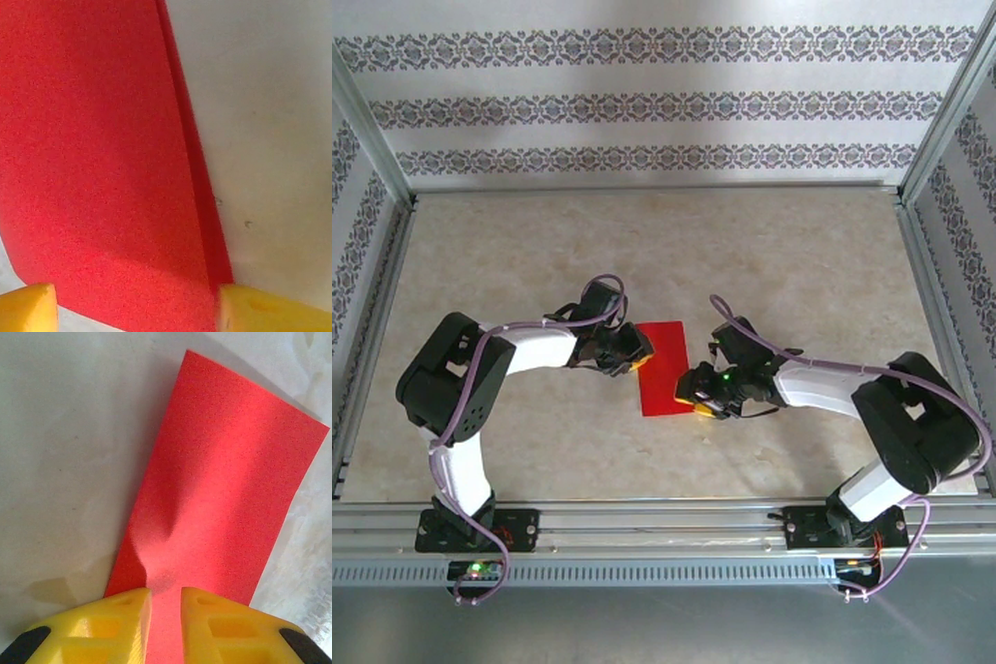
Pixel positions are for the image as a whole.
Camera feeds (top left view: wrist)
[request] The paper at pixel 61,105 — how far ahead of the fingertips along the approach axis?
A. 0.029 m B. 0.049 m
[reply] A. 0.029 m
[request] Operator question: is the paper at pixel 61,105 to the gripper's left in this view?
A. Yes B. No
[reply] A. Yes
